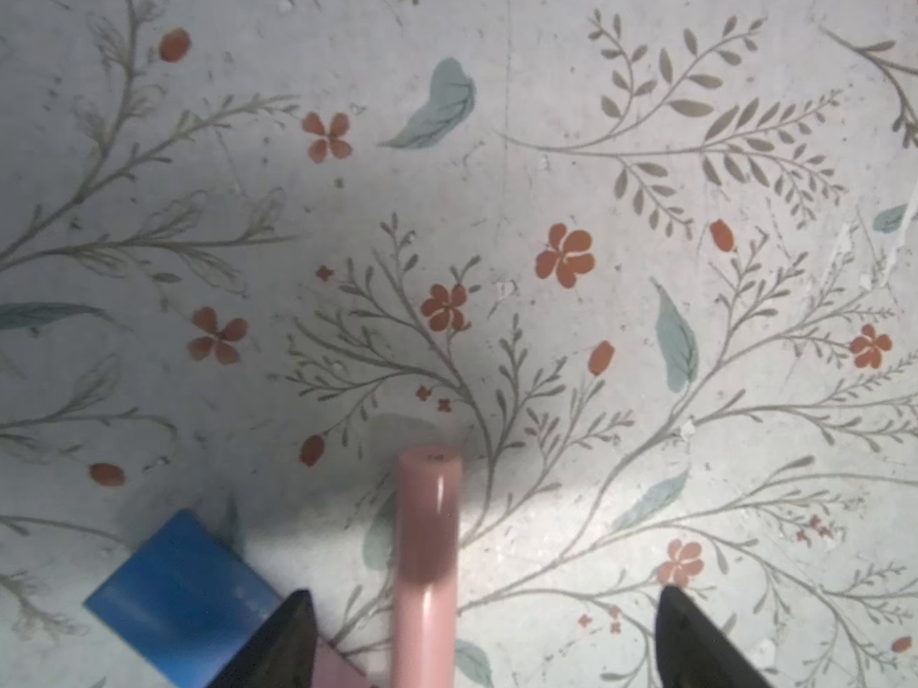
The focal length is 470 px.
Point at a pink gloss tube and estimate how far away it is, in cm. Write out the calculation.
Position in the image: (428, 466)
Opposite edges: (395, 604), (456, 607)
Apparent size = sqrt((456 - 395)^2 + (607 - 604)^2) = 61 px
Physical size: about 1.7 cm
Distance from the camera = focal length * physical size / apparent size = 470 * 1.7 / 61 = 13.1 cm
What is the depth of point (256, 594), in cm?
11.8
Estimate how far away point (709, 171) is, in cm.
13.3
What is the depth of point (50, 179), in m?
0.108
